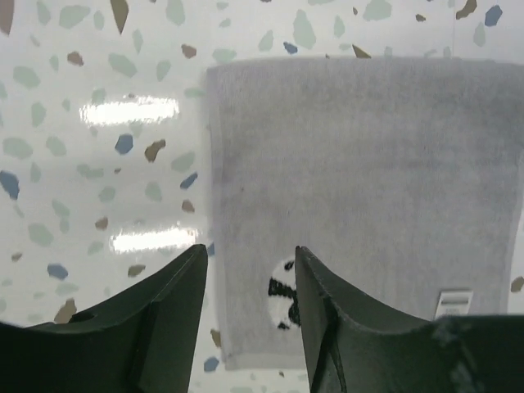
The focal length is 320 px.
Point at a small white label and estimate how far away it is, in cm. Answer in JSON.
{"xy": [453, 302], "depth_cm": 28.3}
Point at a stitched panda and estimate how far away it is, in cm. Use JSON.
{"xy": [282, 302], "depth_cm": 26.8}
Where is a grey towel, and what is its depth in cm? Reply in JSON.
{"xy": [381, 164], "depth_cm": 25.4}
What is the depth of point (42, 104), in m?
0.224
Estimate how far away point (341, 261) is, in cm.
26.6
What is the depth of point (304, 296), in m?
0.112
